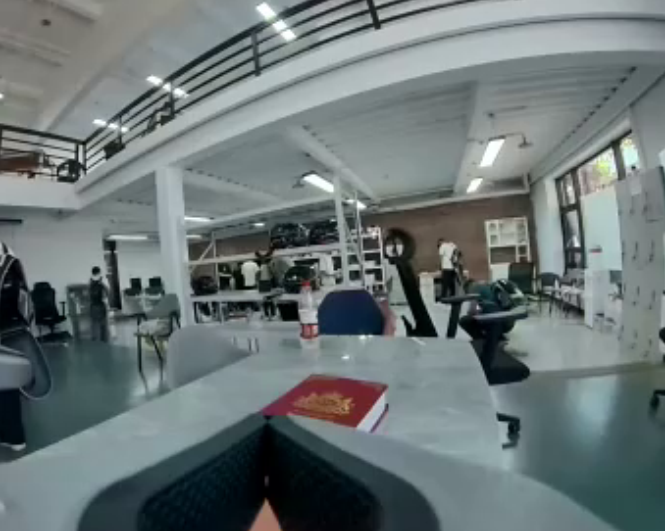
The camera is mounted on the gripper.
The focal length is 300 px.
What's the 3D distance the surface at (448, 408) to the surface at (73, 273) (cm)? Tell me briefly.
About 617 cm apart.
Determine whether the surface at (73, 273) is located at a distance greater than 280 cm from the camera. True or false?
True.
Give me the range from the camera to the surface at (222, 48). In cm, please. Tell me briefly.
Approximately 290 cm.
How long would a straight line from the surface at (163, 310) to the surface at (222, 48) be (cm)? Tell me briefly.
They're about 317 cm apart.
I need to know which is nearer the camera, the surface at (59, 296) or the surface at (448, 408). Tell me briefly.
Should be the surface at (448, 408).
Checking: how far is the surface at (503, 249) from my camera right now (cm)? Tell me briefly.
516 cm, roughly.
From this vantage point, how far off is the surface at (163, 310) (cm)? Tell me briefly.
Close to 284 cm.
